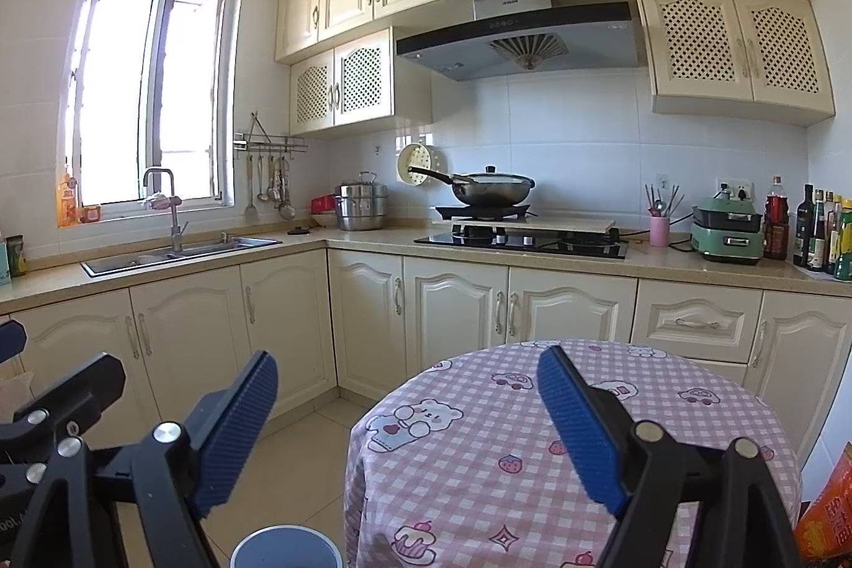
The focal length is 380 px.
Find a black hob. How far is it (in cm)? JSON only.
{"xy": [520, 242], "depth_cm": 123.8}
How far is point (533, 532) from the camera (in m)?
0.25
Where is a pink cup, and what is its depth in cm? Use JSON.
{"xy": [658, 229], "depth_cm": 117.8}
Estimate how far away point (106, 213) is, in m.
1.30
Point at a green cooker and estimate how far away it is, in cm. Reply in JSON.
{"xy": [728, 234], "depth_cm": 81.7}
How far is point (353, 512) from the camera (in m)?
0.45
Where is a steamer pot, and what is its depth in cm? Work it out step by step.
Location: (362, 207)
Opposite edges: (334, 201), (387, 201)
Span in the image = 387 - 334 = 53 px
Real span: about 26.7 cm
Depth = focal length * real span / span in the image = 380 * 26.7 / 53 = 191.4 cm
